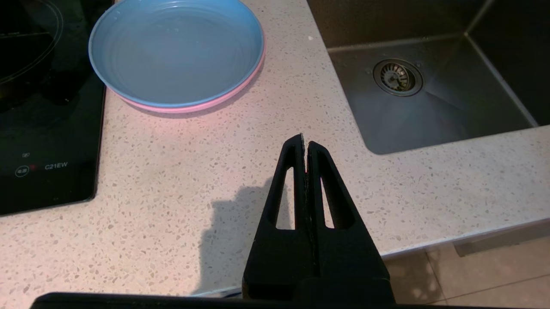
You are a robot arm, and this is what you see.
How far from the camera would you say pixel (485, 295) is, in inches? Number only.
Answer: 38.4
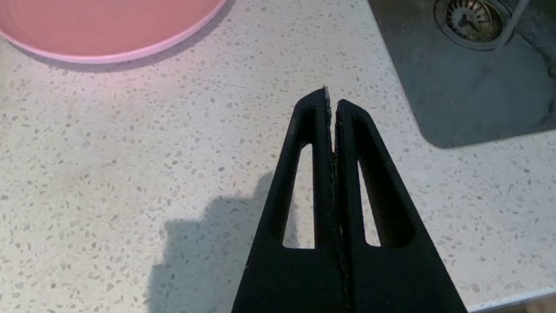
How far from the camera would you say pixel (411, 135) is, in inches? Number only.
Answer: 11.9
